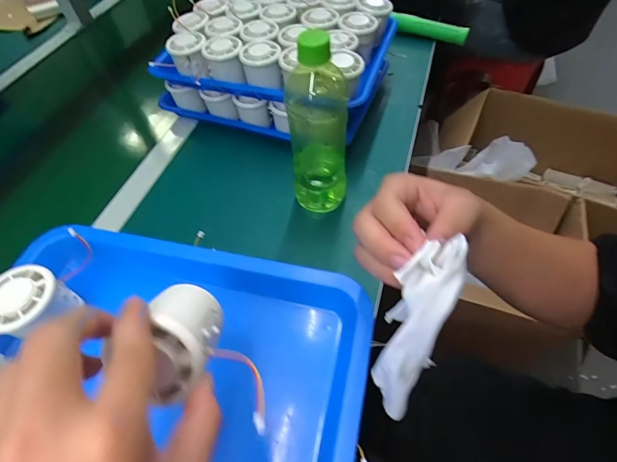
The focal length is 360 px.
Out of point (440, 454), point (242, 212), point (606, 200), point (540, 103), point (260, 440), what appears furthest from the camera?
point (606, 200)

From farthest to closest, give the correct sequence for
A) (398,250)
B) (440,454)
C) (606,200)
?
(606,200) > (440,454) > (398,250)

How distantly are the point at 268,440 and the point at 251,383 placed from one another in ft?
0.153

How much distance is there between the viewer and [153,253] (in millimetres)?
335

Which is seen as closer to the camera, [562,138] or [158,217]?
[158,217]

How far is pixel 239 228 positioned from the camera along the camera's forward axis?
662 mm

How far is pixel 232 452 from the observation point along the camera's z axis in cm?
28.7

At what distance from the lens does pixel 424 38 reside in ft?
2.301

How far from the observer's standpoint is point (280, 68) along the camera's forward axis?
46.7cm

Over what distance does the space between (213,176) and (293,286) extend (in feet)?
1.215

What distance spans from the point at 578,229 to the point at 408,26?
61.8 cm

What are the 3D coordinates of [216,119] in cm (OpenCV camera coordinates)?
(-14.4, -17.4, 55.8)

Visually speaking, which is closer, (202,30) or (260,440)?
(260,440)

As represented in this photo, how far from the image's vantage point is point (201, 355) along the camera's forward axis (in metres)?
0.195

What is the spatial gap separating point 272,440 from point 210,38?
504 mm

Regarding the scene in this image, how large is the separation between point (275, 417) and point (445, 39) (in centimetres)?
73.9

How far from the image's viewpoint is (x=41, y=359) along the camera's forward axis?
0.138 m

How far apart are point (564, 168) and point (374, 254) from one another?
1.261m

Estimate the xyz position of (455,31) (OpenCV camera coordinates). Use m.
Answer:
(0.287, -0.388, 0.695)

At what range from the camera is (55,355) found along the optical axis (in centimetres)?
14.0

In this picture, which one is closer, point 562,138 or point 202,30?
point 202,30

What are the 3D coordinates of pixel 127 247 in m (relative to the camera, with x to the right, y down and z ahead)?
(-0.173, 0.015, 0.341)

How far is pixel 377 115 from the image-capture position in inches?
22.91
